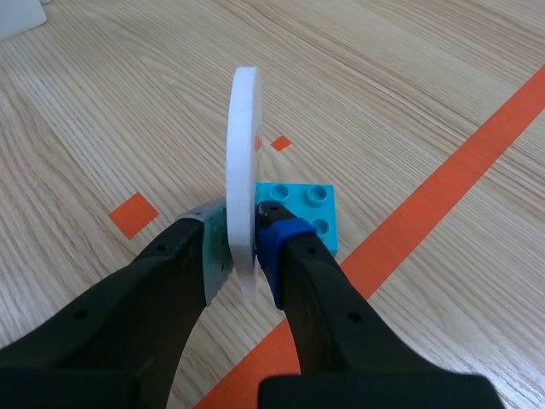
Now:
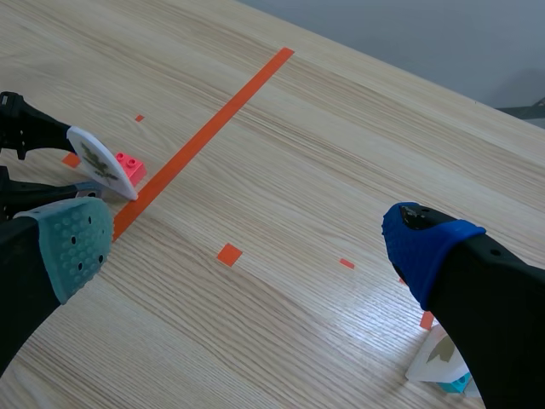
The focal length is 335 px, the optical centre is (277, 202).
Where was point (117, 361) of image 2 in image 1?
out of view
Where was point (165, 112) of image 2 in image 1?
[338, 139]
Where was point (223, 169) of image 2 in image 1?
[476, 318]
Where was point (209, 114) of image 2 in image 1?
[432, 160]
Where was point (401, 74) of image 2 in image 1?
out of view
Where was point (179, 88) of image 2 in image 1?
[366, 93]
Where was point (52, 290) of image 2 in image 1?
on the gripper
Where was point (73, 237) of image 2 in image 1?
on the gripper
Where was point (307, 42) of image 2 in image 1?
out of view
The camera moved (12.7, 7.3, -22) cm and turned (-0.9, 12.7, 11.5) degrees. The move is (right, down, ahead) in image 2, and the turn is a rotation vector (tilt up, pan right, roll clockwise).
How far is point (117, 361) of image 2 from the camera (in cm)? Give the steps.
In image 1: out of view, so can't triangulate
Depth ≈ 28.0 cm
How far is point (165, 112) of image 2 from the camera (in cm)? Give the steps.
In image 1: (338, 139)
Lens distortion: small
Without the rotation = (338, 139) rotated by (0.9, -12.7, -11.5) degrees = (249, 131)
Parallax in x = 249 − 165 = 84 px
Pixels from centre = 249 − 277 = -28 px
Depth = (focal length × move right − pixels from centre × move ahead) ÷ parallax = (335 × 12.7 − (-28) × (-22)) ÷ 84 = (4254.5 − 616) ÷ 84 = 3638.5 ÷ 84 = 43.3 cm
